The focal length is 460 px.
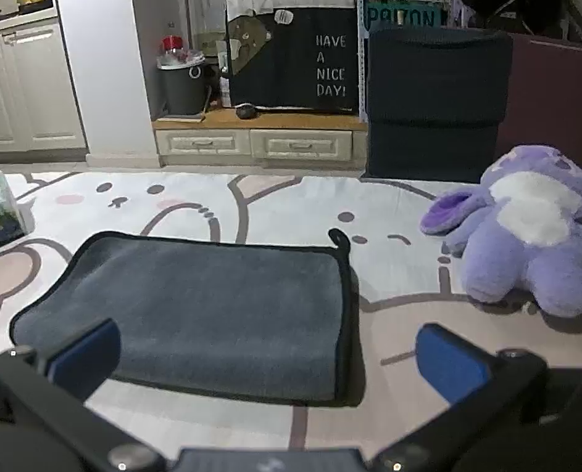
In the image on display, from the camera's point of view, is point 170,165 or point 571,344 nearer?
point 571,344

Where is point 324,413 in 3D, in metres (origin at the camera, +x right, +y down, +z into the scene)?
(0.026, 0.134, 0.327)

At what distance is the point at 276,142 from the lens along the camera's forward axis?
2.18 meters

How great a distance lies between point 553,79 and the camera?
1.52 meters

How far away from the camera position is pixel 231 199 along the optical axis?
1.914 ft

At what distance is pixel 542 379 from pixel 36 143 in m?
2.87

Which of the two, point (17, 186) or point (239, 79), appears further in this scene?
point (239, 79)

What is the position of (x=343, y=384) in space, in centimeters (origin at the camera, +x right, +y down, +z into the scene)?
(3.9, 10.8, 32.3)

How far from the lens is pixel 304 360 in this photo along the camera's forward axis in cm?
33.3

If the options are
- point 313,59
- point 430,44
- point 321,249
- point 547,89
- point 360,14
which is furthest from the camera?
point 313,59

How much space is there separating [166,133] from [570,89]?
74.92 inches

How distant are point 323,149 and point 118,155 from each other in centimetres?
111.0

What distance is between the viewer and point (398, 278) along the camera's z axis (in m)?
0.45

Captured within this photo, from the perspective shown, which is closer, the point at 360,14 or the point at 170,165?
the point at 360,14

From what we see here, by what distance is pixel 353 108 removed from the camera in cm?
210.5

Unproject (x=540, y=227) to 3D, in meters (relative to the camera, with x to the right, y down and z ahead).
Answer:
(0.237, -0.007, 0.389)

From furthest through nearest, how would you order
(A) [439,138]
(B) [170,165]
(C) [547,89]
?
1. (B) [170,165]
2. (C) [547,89]
3. (A) [439,138]

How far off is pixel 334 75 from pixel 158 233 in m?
1.70

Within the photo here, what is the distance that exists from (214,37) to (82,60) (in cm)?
73.4

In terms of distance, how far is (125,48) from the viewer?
1.99m

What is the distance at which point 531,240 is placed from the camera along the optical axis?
382mm

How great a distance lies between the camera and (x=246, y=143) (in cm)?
220.6

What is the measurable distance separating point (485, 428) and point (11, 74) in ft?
9.17
